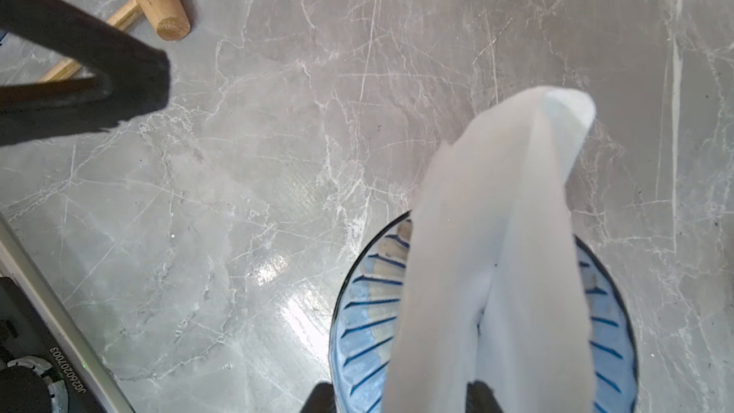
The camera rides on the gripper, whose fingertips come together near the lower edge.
- lateral gap from the jaws to the blue ribbed dripper at pixel 365,326: left 0.013 m
- fingertips to the blue ribbed dripper at pixel 365,326 along approach axis: 0.034 m
